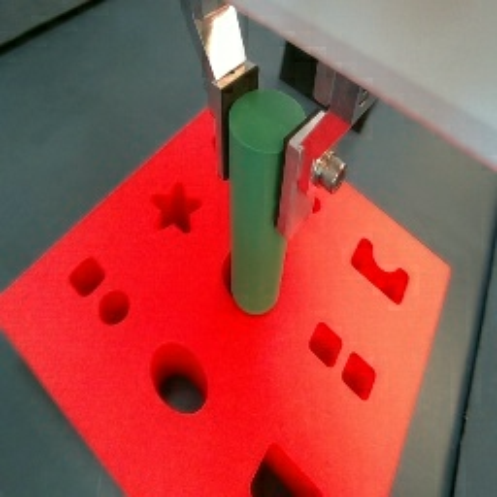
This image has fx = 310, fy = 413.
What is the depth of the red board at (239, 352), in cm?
18.9
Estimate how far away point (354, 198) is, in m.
0.250
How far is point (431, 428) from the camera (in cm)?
22.3
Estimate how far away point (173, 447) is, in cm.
15.7
